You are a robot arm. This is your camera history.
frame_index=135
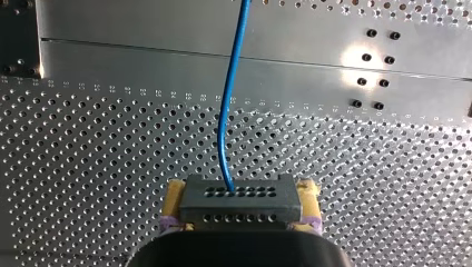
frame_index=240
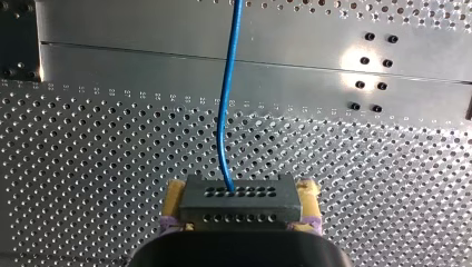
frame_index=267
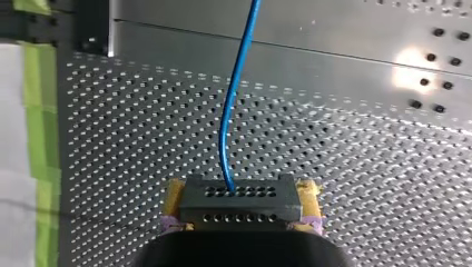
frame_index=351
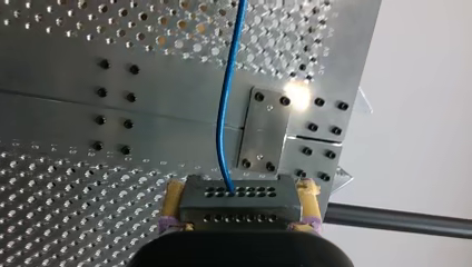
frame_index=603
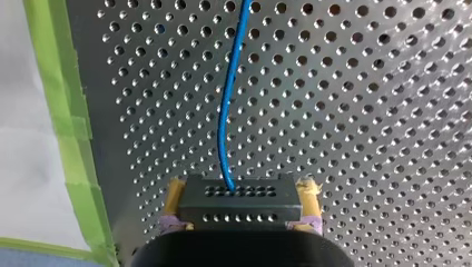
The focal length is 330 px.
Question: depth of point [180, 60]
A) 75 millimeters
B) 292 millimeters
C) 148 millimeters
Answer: B

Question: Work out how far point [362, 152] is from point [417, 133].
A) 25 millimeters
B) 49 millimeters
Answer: B

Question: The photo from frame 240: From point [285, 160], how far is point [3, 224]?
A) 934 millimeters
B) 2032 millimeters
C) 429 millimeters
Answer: C

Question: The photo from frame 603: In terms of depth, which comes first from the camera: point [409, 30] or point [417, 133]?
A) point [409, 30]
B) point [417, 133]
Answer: A

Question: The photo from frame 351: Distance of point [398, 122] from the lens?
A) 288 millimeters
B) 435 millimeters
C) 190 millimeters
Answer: B

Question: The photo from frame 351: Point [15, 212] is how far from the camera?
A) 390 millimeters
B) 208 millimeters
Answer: A

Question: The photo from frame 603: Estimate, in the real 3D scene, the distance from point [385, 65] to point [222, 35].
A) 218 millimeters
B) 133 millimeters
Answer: B

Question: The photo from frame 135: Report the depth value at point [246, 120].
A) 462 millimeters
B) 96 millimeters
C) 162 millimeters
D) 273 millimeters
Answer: A

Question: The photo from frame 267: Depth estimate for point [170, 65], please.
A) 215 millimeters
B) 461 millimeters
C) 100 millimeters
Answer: B

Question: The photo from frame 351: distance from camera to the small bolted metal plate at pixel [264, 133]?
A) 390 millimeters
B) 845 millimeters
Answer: A

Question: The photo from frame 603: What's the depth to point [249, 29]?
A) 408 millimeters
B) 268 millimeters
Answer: B

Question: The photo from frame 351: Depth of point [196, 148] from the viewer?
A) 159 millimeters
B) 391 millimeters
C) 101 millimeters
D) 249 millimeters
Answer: B

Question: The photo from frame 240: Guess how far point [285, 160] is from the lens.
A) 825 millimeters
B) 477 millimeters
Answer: B

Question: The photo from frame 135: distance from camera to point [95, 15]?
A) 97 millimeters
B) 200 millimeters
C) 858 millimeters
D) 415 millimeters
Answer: D

